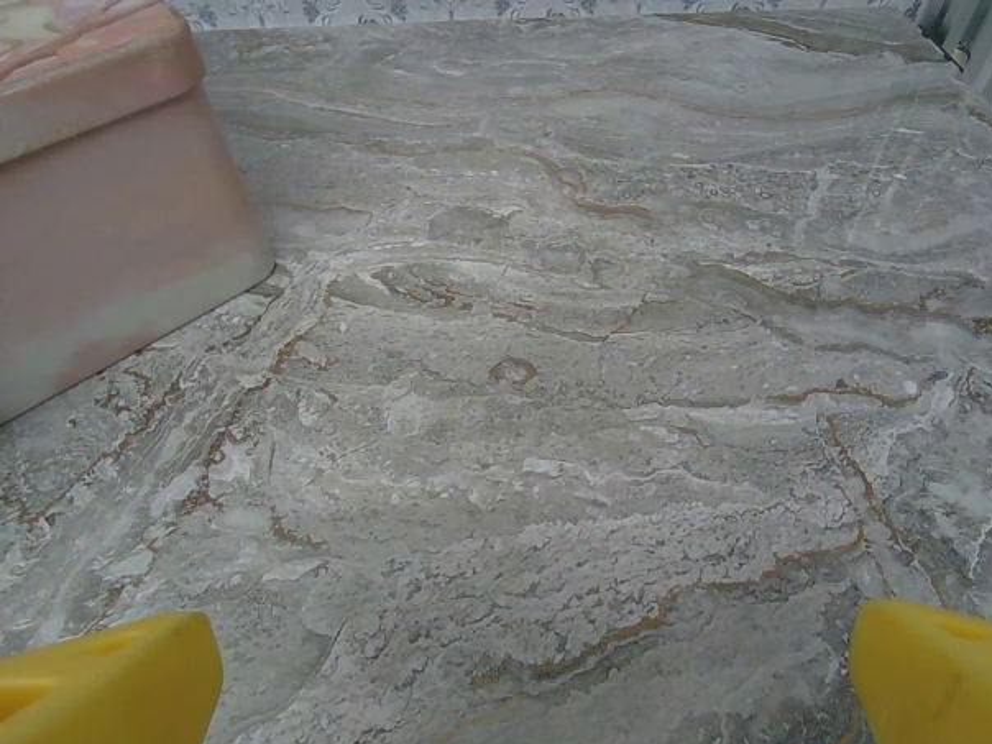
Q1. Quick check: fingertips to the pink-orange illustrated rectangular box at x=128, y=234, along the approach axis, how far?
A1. approx. 0.119 m

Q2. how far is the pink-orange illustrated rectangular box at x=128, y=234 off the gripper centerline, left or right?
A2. left 0.118 m

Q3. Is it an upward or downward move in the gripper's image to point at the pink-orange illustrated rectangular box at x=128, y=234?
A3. up

